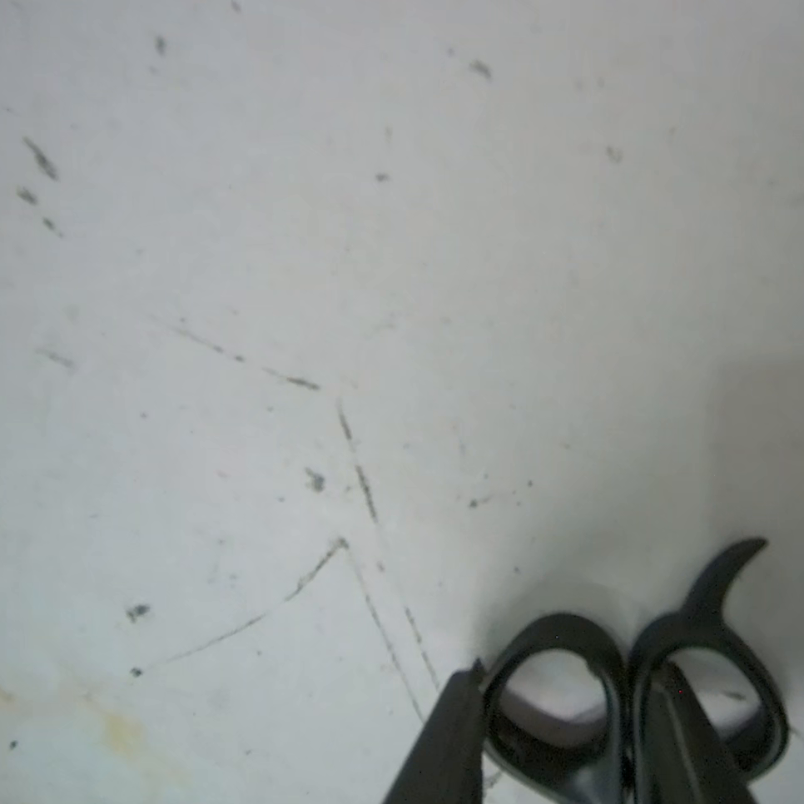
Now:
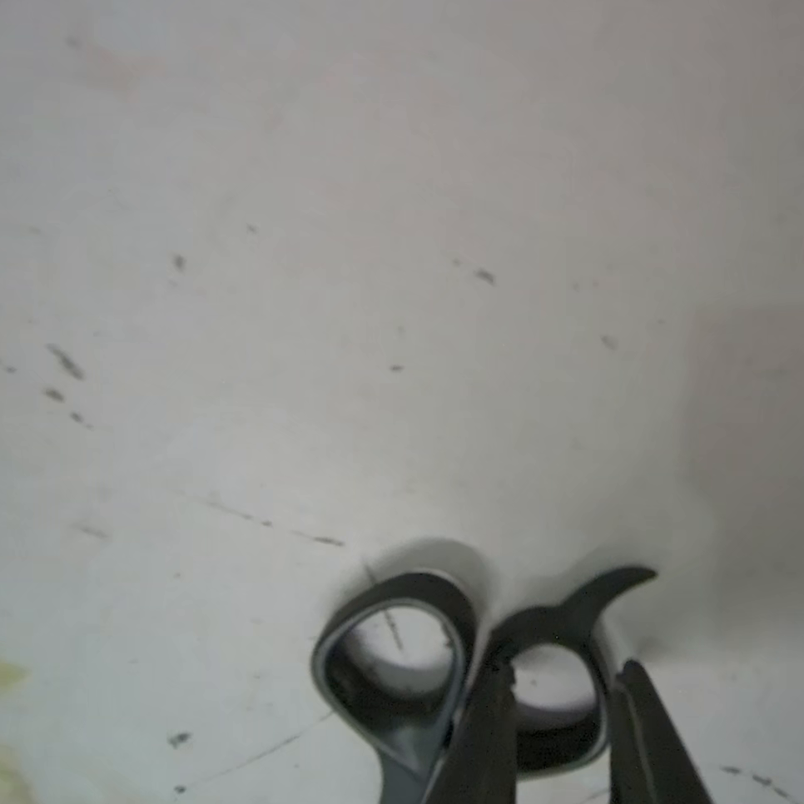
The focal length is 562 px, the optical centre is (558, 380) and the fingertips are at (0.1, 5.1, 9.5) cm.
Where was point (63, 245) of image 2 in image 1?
[43, 20]
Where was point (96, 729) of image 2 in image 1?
[54, 593]
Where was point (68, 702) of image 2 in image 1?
[26, 560]
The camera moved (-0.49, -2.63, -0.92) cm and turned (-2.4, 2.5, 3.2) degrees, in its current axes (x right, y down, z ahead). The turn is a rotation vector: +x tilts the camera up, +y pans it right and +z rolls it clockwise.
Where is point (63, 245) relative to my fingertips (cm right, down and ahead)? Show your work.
Same point in image 1: (43, 20)
Lens distortion: small
With the camera's turn undone = (43, 20) rotated by (2.4, -2.5, -3.2) degrees = (-42, 1)
Shift in y = 1 - 245 = -244 px
Pixels from centre = 1 - 380 = -379 px
Depth = (focal length * move down - pixels from centre * move ahead) / shift = (562 * (-2.63) - (-379) * (-0.92)) / (-244) = (-1478.06 - 348.68) / (-244) = -1826.74 / (-244) = 7.5 cm
Right of the camera = (x - centre x) * depth / focal length = (63 - 558) * 7.5 / 562 = -6.6 cm
Down from the camera = (y - centre y) * depth / focal length = (245 - 380) * 7.5 / 562 = -1.8 cm
From the fingertips = (right, down, depth) - fingertips = (-6.6, -1.8, 7.5) - (0.1, 5.1, 9.5) = (-6.7, -6.9, -2.0) cm
Between the fingers? no
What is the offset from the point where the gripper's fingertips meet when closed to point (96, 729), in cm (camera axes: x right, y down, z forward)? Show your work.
Same point in image 1: (54, 593)
Lens distortion: small
With the camera's turn undone = (54, 593) rotated by (2.4, -2.5, -3.2) degrees = (29, 603)
Shift in y = 603 - 729 = -126 px
Pixels from centre = 603 - 380 = 223 px
Depth = (focal length * move down - pixels from centre * move ahead) / shift = (562 * (-2.63) - 223 * (-0.92)) / (-126) = (-1478.06 - (-205.16)) / (-126) = -1272.9 / (-126) = 10.1 cm
Right of the camera: about -8.3 cm
Down from the camera: about 5.8 cm
From the fingertips = (right, down, depth) - fingertips = (-8.3, 5.8, 10.1) - (0.1, 5.1, 9.5) = (-8.4, 0.7, 0.6) cm
Between the fingers? no
